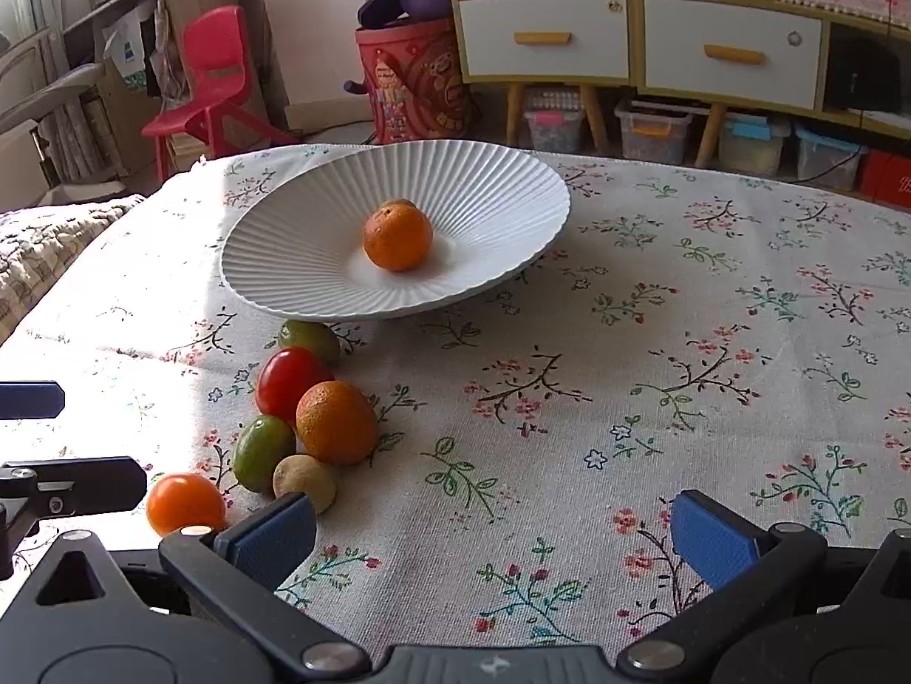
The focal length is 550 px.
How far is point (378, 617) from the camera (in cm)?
17.6
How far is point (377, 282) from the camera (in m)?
0.322
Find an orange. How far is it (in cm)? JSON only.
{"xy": [398, 235], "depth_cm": 30.8}
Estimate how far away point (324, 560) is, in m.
0.196
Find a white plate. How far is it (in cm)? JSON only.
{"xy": [498, 191], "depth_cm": 35.1}
